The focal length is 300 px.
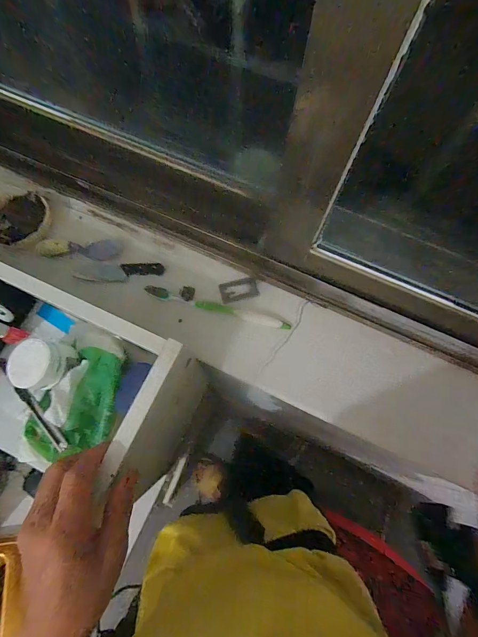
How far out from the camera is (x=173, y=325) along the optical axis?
372 mm

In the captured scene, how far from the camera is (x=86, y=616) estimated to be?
0.21 metres

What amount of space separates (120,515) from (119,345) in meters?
0.16

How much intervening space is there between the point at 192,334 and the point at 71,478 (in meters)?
0.19

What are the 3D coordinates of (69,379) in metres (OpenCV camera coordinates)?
(-0.176, 0.063, 0.316)

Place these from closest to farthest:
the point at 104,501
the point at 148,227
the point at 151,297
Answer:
the point at 104,501, the point at 151,297, the point at 148,227

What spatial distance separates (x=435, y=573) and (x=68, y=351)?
1.402 feet

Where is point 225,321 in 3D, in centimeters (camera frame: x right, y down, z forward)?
(-1.6, 0.4, 38.1)

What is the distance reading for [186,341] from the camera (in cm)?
37.0

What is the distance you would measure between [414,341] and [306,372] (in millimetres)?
133

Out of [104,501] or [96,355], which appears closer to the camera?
[104,501]

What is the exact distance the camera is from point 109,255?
39.3cm

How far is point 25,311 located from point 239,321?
0.888ft

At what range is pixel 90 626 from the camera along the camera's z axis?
21.7cm

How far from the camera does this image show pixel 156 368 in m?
0.28

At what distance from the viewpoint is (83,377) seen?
0.32 m

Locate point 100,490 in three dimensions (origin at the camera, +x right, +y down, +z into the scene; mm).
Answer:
(-109, 135, 241)

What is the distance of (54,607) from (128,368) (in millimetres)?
187

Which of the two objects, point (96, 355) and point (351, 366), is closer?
point (96, 355)

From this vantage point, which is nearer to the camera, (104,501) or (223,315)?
(104,501)

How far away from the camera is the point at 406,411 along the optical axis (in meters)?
0.36

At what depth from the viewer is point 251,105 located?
53.3cm

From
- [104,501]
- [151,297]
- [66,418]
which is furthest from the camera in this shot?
[151,297]
